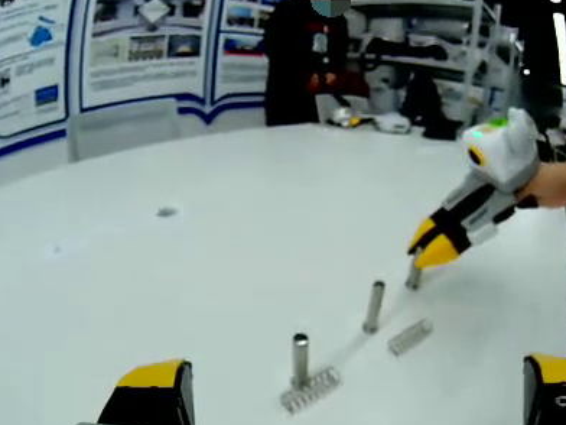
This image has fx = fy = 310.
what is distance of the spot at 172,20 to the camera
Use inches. 69.8 in
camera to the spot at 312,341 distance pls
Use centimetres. 27.2 cm
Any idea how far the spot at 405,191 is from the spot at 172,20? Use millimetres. 2046 mm
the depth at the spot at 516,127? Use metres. 0.220 m
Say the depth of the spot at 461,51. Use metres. 1.873 m
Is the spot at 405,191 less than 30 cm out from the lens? nope
